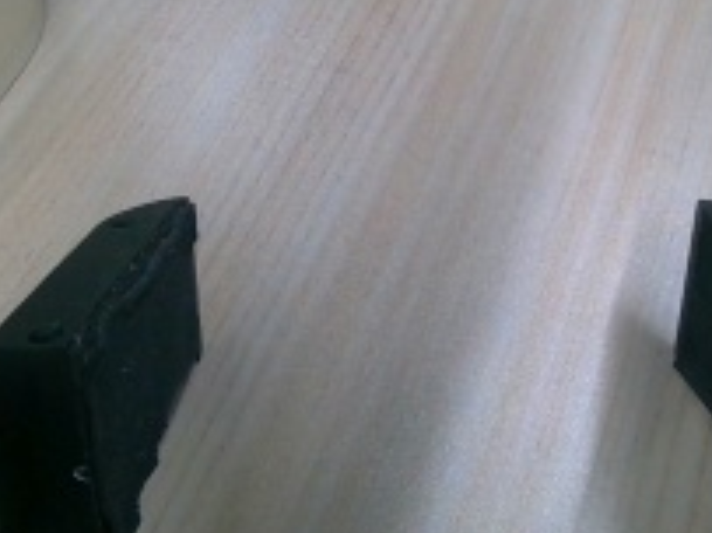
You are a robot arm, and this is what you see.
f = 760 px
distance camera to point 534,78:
12.8 centimetres
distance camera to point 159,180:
12.1 centimetres
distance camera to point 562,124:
12.4 centimetres
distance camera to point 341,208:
11.8 centimetres
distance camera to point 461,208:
11.7 centimetres
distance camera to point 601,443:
10.2 centimetres
